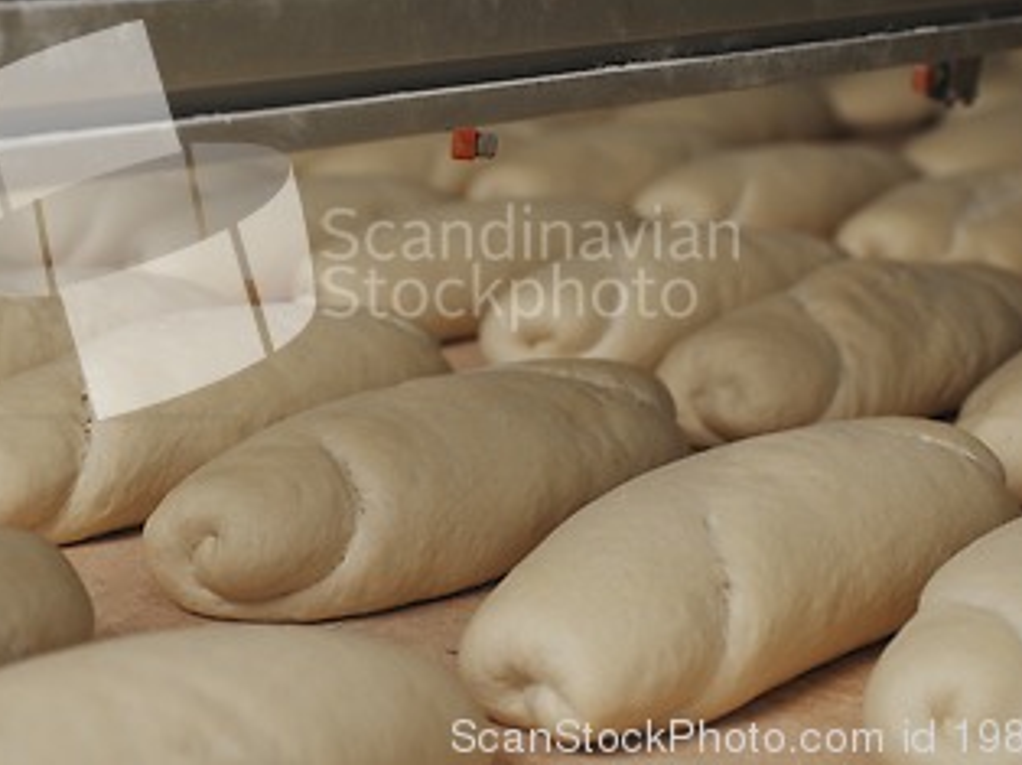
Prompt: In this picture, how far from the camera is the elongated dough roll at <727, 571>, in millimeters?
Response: Approximately 1132 mm.

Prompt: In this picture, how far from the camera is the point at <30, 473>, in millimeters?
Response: Approximately 1233 mm.

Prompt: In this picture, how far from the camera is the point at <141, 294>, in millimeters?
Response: Approximately 1421 mm.

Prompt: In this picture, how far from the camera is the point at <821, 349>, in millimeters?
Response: Approximately 1388 mm.

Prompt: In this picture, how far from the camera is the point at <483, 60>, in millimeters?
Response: Approximately 1016 mm.

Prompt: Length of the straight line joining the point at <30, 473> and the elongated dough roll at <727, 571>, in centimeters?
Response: I'd say 30.9 cm.

